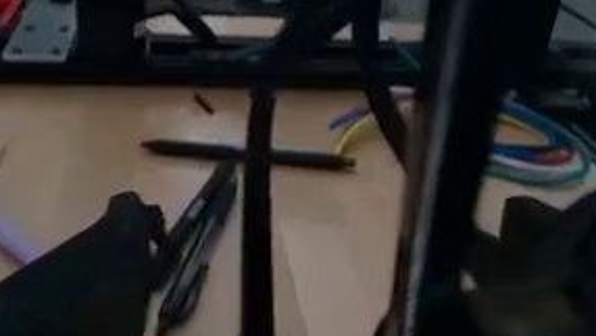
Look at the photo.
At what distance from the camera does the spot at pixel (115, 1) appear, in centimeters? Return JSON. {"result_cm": 51.4}
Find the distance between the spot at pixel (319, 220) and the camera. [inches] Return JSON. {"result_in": 16.0}
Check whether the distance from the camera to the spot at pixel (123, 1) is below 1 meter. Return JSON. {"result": true}
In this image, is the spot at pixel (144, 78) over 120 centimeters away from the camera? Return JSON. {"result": false}
